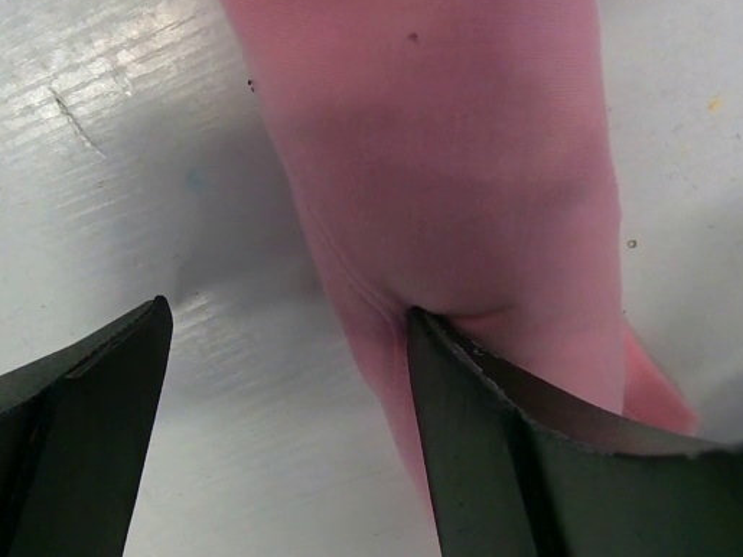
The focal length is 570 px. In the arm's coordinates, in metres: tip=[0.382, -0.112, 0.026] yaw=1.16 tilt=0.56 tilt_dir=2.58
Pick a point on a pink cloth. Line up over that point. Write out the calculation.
Pink cloth: at (419, 36)
Where the gripper would land: (284, 294)
Gap right in the picture: about 0.032 m
Gap up in the picture: about 0.070 m
Picture right, in the arm's axes = (cos(yaw), sin(yaw)) = (cos(1.16), sin(1.16)) = (0.399, 0.917)
Picture up, in the arm's axes = (-sin(yaw), cos(yaw)) = (-0.917, 0.399)
Move = gap right * picture right + gap up * picture up = 0.032 * (0.399, 0.917) + 0.070 * (-0.917, 0.399) = (-0.051, 0.057) m
Goal = tip + move = (0.382, -0.112) + (-0.051, 0.057) = (0.331, -0.055) m
Length of the move = sqrt((-0.051)^2 + 0.057^2) = 0.076 m
Lined up before moving (within 0.02 m)? 0.076 >= 0.02, so no
